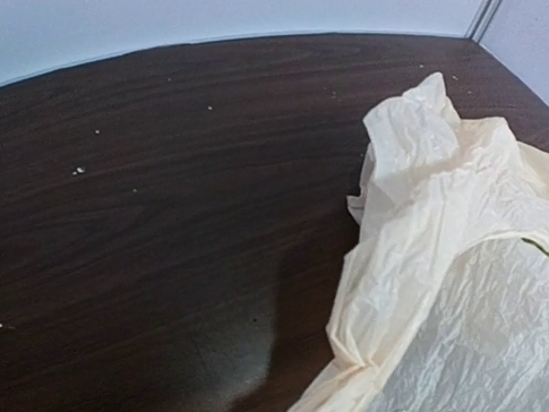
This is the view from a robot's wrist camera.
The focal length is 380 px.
Now determine: pixel column 506, row 97 or pixel column 410, row 389, which is farther from the camera?
Pixel column 506, row 97

Please compute the straight-line distance between pixel column 28, row 331 and pixel column 427, row 46. Roughly is fine.
658 millimeters

how far away is pixel column 283, row 169 from pixel column 410, row 389
Roughly is fine.
204 millimeters

Which sits closer to the camera, pixel column 478, row 49 or pixel column 283, row 169, in this frame?
Pixel column 283, row 169

Please verify whether the lens is less than 700 millimeters from pixel column 165, row 211. (Y/N)
Y

What is the distance between the camera and pixel column 427, row 46? Roughly is fine.
574 millimeters

